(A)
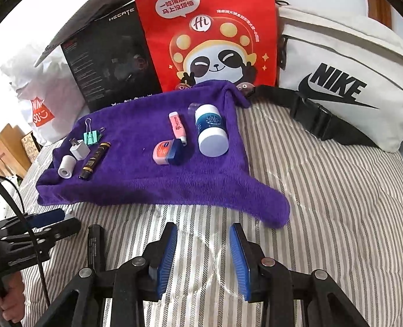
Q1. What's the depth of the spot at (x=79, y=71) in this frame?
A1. 303 millimeters

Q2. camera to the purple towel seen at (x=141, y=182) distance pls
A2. 171 millimeters

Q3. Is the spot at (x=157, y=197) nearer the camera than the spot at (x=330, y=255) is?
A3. no

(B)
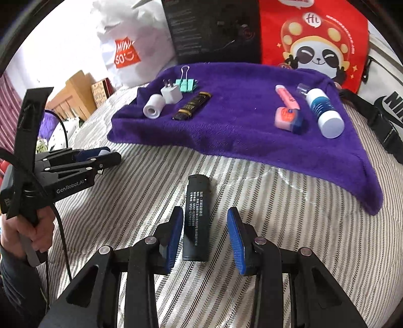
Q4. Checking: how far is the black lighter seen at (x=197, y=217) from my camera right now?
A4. 122 millimeters

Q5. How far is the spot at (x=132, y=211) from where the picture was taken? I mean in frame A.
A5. 192 millimeters

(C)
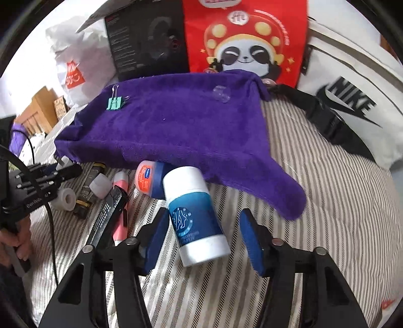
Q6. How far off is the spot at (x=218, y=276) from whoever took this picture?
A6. 102 millimeters

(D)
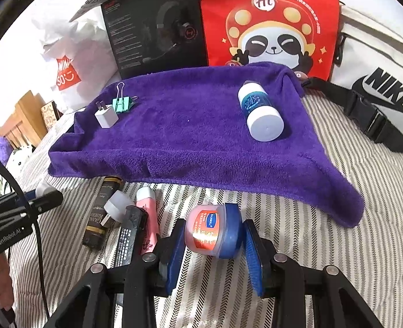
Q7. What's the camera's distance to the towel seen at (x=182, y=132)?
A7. 205 millimeters

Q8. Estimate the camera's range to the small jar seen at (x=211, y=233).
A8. 97 millimeters

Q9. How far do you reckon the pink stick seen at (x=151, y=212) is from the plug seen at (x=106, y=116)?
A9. 185 millimeters

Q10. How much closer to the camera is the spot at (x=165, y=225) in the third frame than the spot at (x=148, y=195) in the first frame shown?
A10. 76 millimeters

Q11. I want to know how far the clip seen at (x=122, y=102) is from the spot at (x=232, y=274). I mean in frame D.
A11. 288 millimeters

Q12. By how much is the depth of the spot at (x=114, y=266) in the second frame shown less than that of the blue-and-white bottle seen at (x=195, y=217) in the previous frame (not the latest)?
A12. 39 millimeters

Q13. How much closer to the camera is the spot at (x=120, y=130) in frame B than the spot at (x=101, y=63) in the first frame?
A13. 98 millimeters

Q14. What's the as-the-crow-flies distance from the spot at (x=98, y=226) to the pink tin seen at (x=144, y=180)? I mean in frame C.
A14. 64 millimeters

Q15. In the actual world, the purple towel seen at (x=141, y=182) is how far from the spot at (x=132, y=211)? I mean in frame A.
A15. 47 millimeters

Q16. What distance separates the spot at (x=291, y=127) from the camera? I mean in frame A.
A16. 251 millimeters

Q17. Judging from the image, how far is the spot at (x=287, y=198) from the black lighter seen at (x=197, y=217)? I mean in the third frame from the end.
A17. 83 millimeters

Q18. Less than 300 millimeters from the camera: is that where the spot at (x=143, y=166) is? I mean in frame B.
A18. yes

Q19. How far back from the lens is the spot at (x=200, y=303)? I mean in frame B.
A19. 88 millimeters

